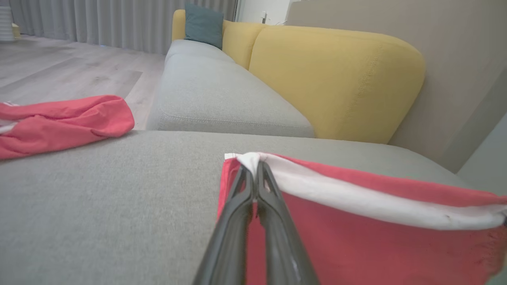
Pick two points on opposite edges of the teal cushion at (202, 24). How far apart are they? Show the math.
Actual size ≈ 43.1 cm
Opposite edges: (186, 20), (221, 30)
Size in the image = sqrt((221 - 186)^2 + (30 - 20)^2) = 36 px
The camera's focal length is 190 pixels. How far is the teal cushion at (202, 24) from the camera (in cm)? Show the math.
Depth = focal length * actual size / size in the image = 190 * 43.1 / 36 = 227.5 cm
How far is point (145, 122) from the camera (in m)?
1.12
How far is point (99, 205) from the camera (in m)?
0.20
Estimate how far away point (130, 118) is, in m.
0.35
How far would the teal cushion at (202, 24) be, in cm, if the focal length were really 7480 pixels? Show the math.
Depth = focal length * actual size / size in the image = 7480 * 43.1 / 36 = 8955.2 cm
